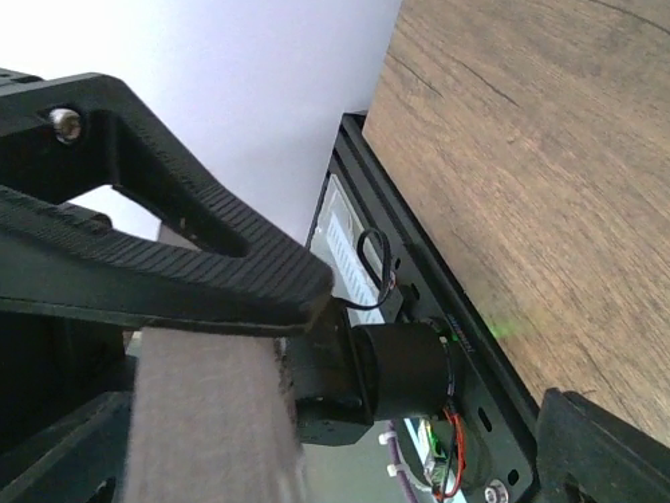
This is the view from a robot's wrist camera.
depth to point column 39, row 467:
2.6 in
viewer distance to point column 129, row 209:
21.8 in
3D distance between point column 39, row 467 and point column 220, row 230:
1.9 in
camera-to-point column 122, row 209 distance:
21.6 in
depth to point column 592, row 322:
10.0 in
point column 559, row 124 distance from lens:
10.8 in
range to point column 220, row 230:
3.8 in
